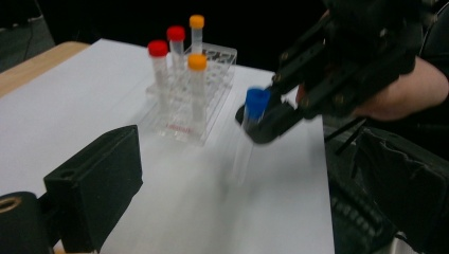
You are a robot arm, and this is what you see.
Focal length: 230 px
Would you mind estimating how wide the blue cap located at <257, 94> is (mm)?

~15 millimeters

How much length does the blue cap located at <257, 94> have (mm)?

~21 millimeters

